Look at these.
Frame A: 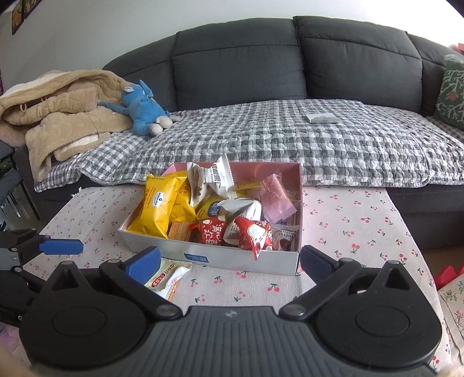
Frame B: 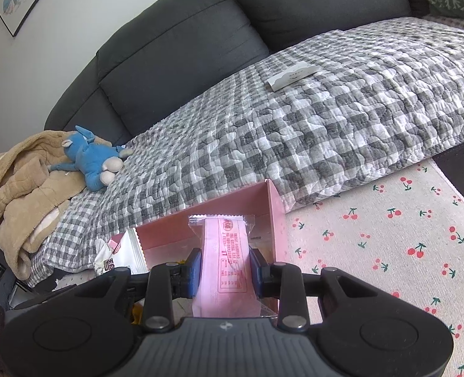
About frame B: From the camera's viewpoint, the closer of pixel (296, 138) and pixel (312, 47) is pixel (296, 138).
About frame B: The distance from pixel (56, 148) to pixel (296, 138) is 1.006 m.
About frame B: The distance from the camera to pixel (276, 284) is 0.093 m.
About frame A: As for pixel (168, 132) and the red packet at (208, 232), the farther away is pixel (168, 132).
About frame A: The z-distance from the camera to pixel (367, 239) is 0.258 m.
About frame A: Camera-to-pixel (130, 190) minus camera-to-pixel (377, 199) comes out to 0.157 m.
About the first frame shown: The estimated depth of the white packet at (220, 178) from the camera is 0.321 m.
